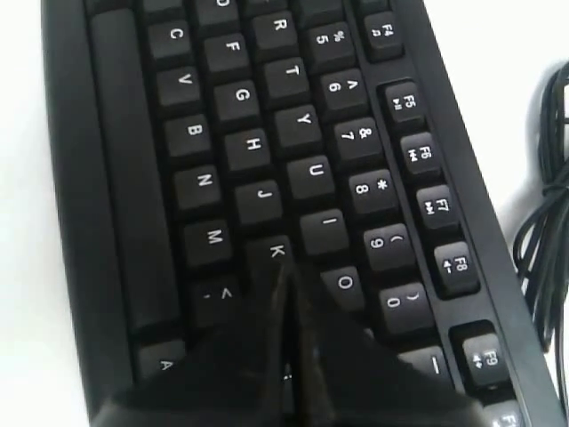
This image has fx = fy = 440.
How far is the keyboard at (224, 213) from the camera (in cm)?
15.1
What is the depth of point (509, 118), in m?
0.179
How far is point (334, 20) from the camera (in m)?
0.165
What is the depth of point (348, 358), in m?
0.070
